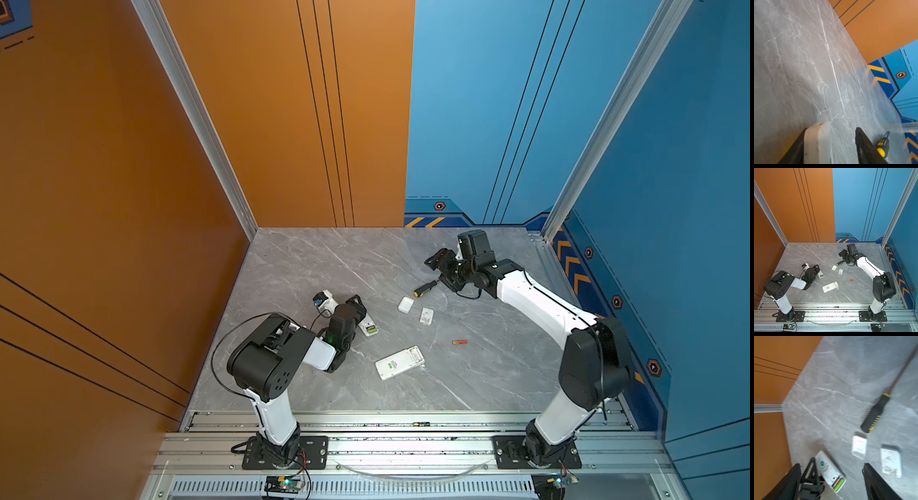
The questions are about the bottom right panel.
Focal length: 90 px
shift to point the gripper at the green battery at column 839, row 484 = 2.8 cm right, 23.7 cm down.
the green battery at column 839, row 484 forward offset from the fingertips along the gripper's pointing direction = 11.2 cm.
